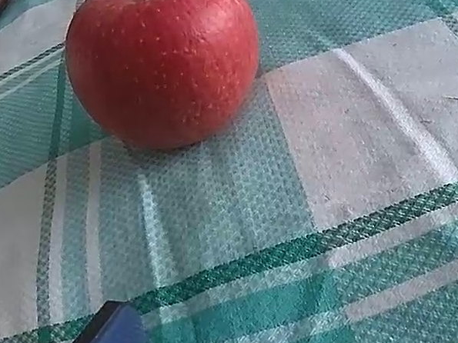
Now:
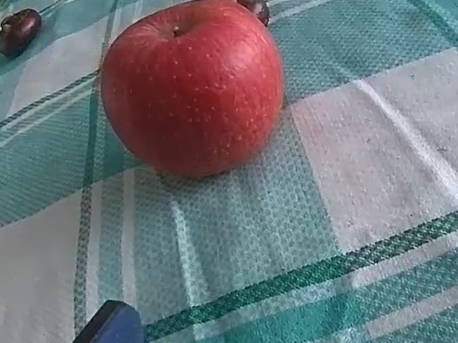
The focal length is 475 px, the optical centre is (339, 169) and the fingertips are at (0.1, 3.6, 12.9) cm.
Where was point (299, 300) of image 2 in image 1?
[271, 281]
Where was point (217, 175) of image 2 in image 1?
[187, 147]
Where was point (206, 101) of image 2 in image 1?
[174, 66]
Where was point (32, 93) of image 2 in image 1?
[1, 65]
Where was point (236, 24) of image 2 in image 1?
out of view
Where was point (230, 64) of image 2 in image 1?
[201, 27]
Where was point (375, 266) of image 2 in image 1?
[353, 245]
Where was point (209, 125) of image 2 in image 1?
[177, 92]
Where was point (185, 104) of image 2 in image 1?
[152, 69]
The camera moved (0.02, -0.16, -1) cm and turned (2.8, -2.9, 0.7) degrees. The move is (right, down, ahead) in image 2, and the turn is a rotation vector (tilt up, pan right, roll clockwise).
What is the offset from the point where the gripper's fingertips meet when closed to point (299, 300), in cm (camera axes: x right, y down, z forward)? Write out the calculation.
Same point in image 1: (271, 281)
Lens distortion: small
Without the rotation = (271, 281) rotated by (-2.8, 2.9, -0.7) degrees = (296, 306)
Disparity in y = 306 - 300 = 6 px, too small to triangulate
Estimated depth: about 13.8 cm
Right of the camera = (x - centre x) * depth / focal length = (299 - 339) * 13.8 / 475 = -1.2 cm
Down from the camera = (y - centre y) * depth / focal length = (300 - 169) * 13.8 / 475 = 3.8 cm
From the fingertips = (right, down, depth) - fingertips = (-1.2, 3.8, 13.8) - (0.1, 3.6, 12.9) = (-1.3, 0.2, 0.9) cm
Would closing now pinch that exact spot? maybe
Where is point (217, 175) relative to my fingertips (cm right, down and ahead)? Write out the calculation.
Same point in image 1: (187, 147)
Lens distortion: small
Without the rotation = (187, 147) rotated by (-2.8, 2.9, -0.7) degrees = (213, 172)
Disparity in x = 213 - 217 = -4 px, too small to triangulate
Estimated depth: about 18.1 cm
Right of the camera: about -4.8 cm
Down from the camera: about 0.3 cm
From the fingertips = (right, down, depth) - fingertips = (-4.8, 0.3, 18.1) - (0.1, 3.6, 12.9) = (-4.9, -3.3, 5.2) cm
Would closing now pinch that exact spot? no
